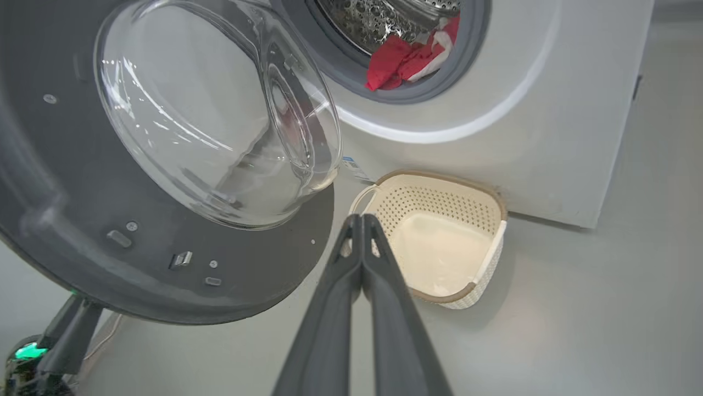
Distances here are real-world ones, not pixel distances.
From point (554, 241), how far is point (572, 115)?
0.891ft

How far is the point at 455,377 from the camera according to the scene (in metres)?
0.412

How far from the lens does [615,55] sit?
0.200 metres

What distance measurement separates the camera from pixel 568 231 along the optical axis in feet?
1.465

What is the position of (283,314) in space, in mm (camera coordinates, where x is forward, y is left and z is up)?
(601, 149, -263)

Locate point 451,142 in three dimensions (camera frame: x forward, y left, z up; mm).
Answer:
(416, -154, 81)

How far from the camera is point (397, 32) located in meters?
0.399

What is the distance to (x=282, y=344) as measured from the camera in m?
0.560

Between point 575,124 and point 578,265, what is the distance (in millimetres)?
270

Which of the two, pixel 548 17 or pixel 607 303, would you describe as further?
pixel 607 303

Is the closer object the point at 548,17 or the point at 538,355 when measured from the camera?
the point at 548,17

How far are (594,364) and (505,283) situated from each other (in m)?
0.149

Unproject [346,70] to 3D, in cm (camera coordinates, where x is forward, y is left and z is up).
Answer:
(41.7, 0.7, 19.3)

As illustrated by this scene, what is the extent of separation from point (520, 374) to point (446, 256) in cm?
20.9

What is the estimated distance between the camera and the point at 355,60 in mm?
416

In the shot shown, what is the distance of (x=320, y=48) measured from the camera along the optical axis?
406 mm

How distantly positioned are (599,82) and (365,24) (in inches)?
11.73

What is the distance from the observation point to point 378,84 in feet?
1.287

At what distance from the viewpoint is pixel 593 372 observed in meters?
0.343

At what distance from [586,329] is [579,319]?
1.4cm

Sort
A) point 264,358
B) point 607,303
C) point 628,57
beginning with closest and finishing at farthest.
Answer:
point 628,57, point 607,303, point 264,358

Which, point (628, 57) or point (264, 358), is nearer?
point (628, 57)

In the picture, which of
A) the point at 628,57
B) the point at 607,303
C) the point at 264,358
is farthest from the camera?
the point at 264,358
